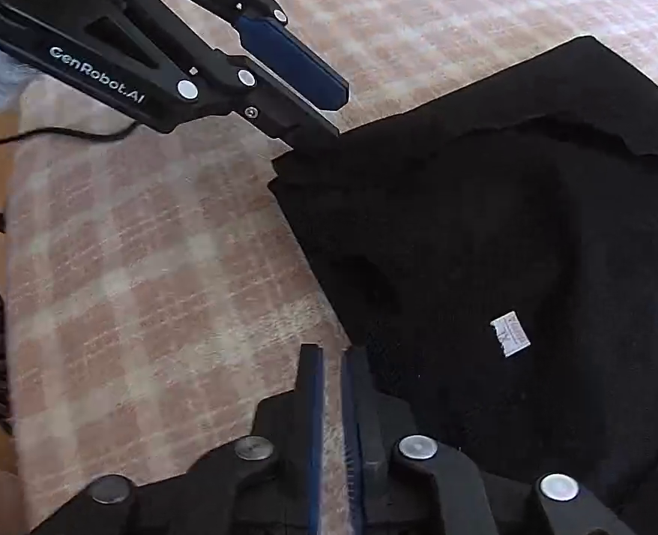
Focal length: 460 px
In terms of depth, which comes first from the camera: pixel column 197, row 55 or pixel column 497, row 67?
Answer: Pixel column 197, row 55.
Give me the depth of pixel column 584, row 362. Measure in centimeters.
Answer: 13.9 cm.
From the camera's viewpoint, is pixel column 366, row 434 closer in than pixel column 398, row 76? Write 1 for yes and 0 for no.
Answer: 1
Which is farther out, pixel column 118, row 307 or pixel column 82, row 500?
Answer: Pixel column 118, row 307.
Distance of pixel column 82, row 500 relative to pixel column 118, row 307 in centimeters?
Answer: 12.5 cm.
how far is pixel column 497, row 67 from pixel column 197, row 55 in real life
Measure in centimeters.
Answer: 18.1 cm.
